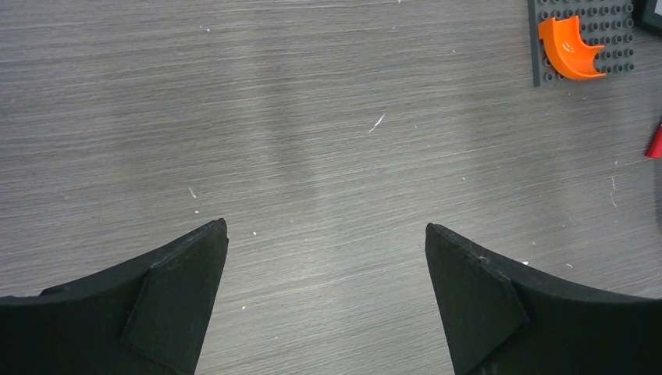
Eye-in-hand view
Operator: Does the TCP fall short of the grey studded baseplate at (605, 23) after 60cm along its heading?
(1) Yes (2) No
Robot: 2
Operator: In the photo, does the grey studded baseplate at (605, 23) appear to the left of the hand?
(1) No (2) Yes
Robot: 1
